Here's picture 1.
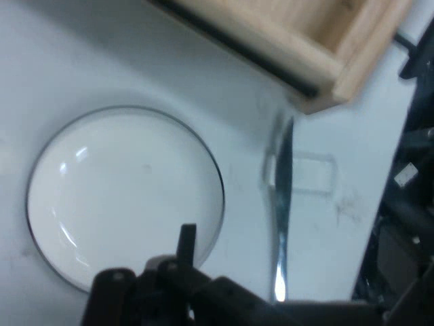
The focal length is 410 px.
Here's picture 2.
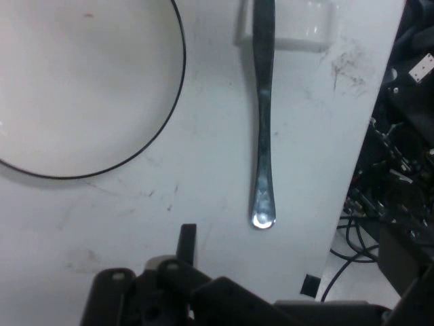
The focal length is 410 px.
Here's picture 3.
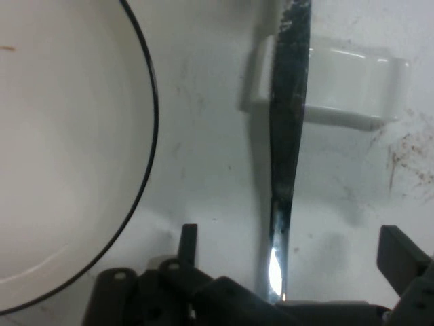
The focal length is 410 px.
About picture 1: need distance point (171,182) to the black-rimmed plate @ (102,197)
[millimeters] 68mm
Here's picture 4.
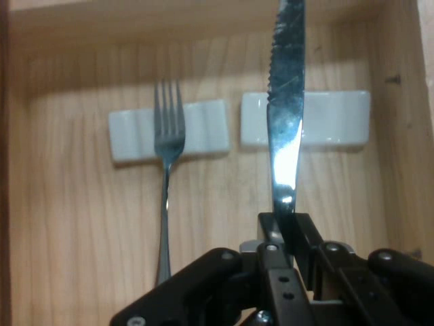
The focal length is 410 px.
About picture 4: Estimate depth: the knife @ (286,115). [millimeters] 175mm
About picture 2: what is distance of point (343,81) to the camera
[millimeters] 336mm
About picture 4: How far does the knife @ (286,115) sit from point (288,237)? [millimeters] 52mm
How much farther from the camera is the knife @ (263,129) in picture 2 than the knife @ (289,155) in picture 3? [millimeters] 128mm
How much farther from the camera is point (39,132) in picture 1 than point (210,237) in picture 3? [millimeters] 181mm
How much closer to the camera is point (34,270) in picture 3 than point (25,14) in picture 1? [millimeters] 191mm
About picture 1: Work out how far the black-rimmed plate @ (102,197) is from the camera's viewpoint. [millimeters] 396mm
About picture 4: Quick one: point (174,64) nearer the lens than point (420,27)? No
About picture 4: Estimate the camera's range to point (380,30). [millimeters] 358mm
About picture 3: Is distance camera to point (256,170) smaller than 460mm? Yes
